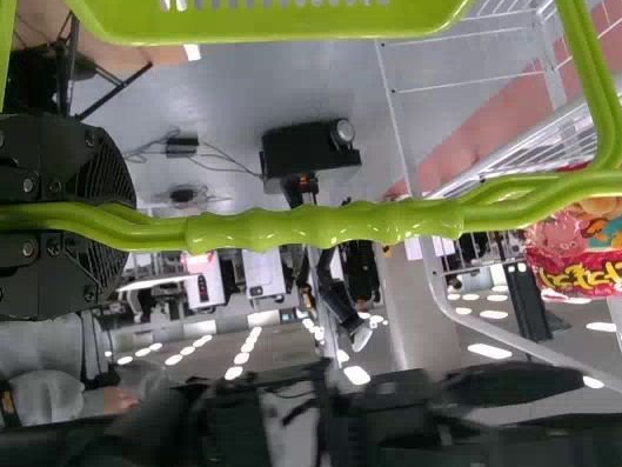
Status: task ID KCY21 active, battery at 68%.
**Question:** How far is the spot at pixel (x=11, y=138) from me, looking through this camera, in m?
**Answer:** Approximately 0.133 meters.

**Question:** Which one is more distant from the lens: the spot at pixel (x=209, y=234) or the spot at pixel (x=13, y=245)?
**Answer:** The more distant is the spot at pixel (x=209, y=234).

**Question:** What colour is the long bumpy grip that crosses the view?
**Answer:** The grip is bright lime green.

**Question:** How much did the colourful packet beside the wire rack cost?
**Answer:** I can't tell what the packet cost, because the photo doesn't show its price.

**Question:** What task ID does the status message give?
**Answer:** The task ID is KCY21.

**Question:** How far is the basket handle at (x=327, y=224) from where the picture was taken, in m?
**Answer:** About 0.162 meters.

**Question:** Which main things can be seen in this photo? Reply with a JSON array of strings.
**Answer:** ["basket with a handle", "white wire rack", "colourful snack packet", "black gripper part", "ceiling lights", "cables on the floor"]

